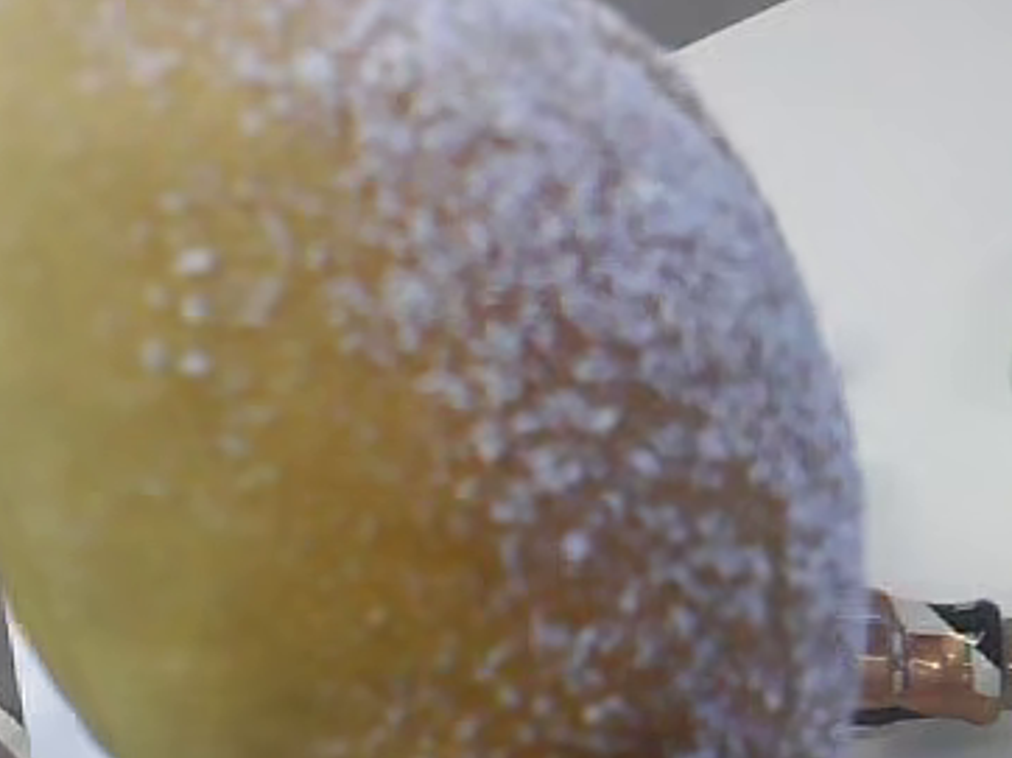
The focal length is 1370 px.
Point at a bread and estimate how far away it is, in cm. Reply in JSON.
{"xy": [350, 323], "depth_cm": 7.4}
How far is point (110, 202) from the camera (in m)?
0.074
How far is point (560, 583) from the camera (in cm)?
7.9
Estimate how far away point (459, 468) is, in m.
0.076
